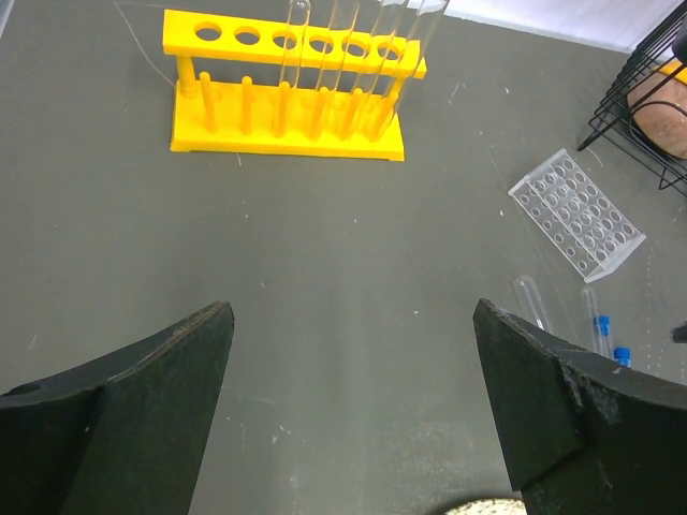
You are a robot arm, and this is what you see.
How wide is the yellow six-hole tube rack where the fingers would close on it? Tell me briefly.
It measures about 11.2 cm.
Please compute the straight-line distance between the long thin tube at pixel (330, 81) and the yellow six-hole tube rack at pixel (220, 117). Tell me briefly.
About 11.2 cm apart.
What's the physical length of the yellow six-hole tube rack? Tell me briefly.
around 20.5 cm
